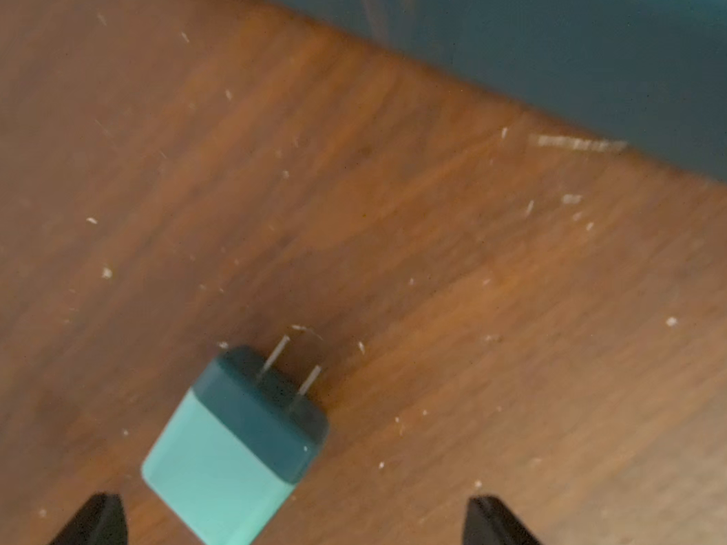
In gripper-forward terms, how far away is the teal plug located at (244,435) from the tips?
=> 1.2 inches
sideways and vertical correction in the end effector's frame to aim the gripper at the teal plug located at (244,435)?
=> 0.7 inches left and 0.9 inches down
